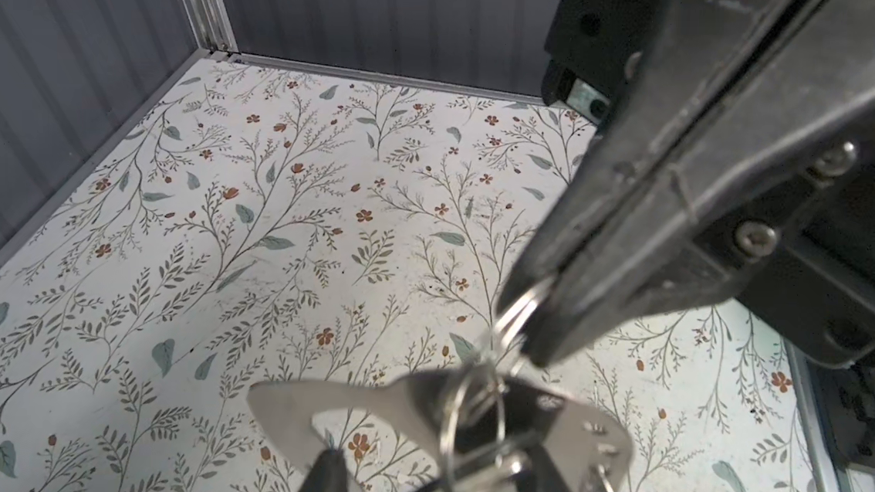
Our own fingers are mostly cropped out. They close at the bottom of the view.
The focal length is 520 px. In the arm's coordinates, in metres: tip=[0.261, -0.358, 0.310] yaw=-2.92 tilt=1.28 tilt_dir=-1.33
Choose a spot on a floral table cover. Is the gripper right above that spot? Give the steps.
Floral table cover: pixel (59, 487)
Going straight down, the gripper lands at: (423, 478)
Offset right in the image ≈ -0.276 m
Offset up in the image ≈ 0.098 m
Image right, in the arm's axes = (cos(yaw), sin(yaw)) = (cos(-2.92), sin(-2.92)) = (-0.976, -0.220)
Image up, in the arm's axes = (-sin(yaw), cos(yaw)) = (0.220, -0.976)
Move = offset right · image right + offset up · image up = -0.276 · (-0.976, -0.220) + 0.098 · (0.220, -0.976) = (0.291, -0.035) m
New position = tip + move = (0.261, -0.358) + (0.291, -0.035) = (0.552, -0.393) m
Distance to move = √(0.291² + (-0.035)²) = 0.293 m
Lined up (within 0.02 m)? 0.293 ≥ 0.02, so no
